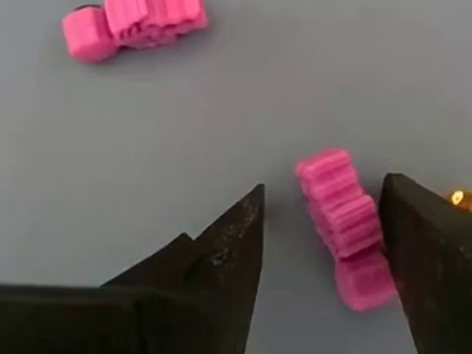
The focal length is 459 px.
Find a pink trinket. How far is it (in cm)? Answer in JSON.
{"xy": [345, 225], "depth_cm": 9.2}
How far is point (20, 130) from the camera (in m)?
0.111
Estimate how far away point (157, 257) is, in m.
0.067
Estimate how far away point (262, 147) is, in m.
0.111
